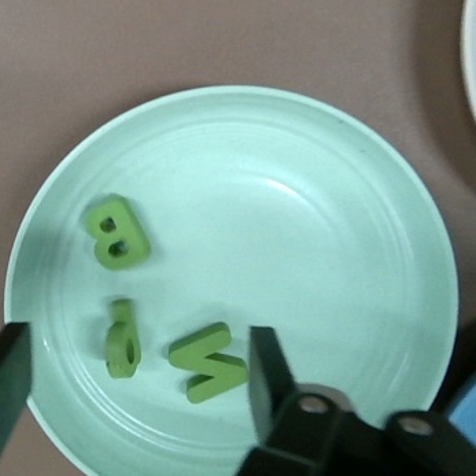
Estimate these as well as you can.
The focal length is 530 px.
the small green letter at x=111, y=224 z distance from camera - 244 mm
the small green letter at x=111, y=224 / the green plate at x=286, y=218 distance - 81 mm
the small green letter at x=111, y=224 aperture needed - 23 mm
the green plate at x=286, y=218 camera range - 248 mm
